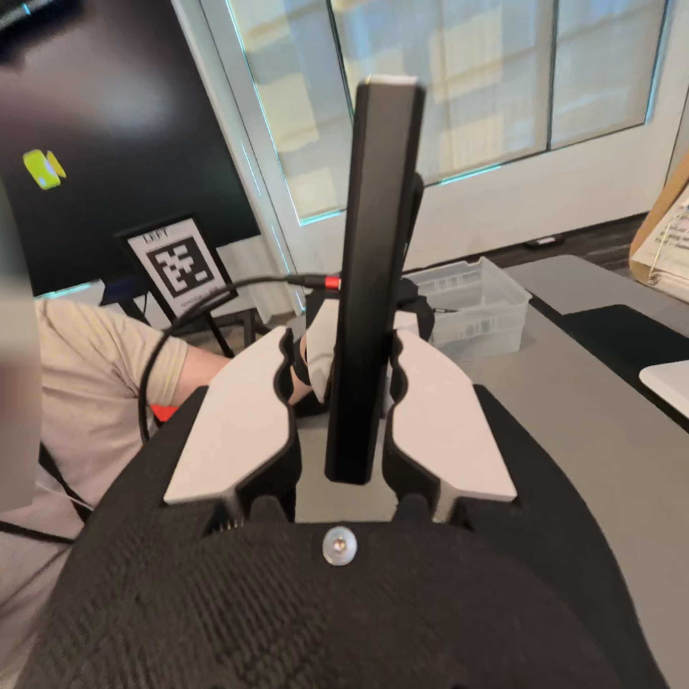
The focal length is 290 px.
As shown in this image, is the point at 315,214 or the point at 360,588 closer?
the point at 360,588

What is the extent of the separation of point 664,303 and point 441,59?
272.5 cm

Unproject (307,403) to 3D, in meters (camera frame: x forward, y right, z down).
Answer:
(0.479, -0.061, 0.098)

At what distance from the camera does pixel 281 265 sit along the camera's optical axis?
2.658 meters

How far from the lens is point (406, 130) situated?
99 millimetres

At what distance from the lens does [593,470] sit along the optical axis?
0.965ft

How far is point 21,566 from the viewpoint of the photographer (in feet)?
0.978

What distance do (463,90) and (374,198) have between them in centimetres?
306.6

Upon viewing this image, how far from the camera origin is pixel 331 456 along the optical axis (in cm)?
13.4

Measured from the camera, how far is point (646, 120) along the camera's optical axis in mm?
2274

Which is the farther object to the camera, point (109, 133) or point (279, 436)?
point (109, 133)

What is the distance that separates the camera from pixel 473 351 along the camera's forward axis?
47.5cm

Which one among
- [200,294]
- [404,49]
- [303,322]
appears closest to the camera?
[303,322]

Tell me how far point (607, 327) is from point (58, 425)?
0.788 m

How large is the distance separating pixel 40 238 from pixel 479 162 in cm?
311.3

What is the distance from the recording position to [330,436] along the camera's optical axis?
134 millimetres

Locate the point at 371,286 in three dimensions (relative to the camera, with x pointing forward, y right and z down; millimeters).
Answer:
(117, 11, -23)
